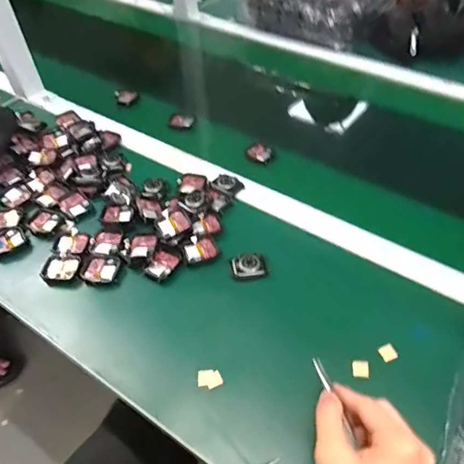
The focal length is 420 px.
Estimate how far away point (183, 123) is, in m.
0.702
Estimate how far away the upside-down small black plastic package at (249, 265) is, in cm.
50.3
